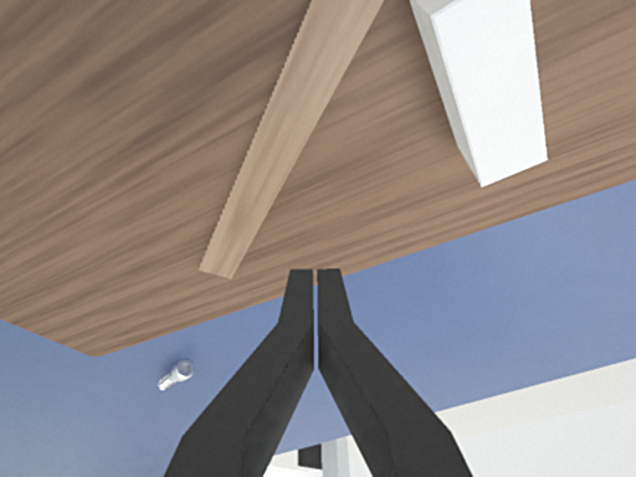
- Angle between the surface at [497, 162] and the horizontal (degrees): 0
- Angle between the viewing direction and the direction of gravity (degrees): 46
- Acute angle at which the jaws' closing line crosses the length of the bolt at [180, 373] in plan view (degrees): 49
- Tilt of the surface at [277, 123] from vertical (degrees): 90
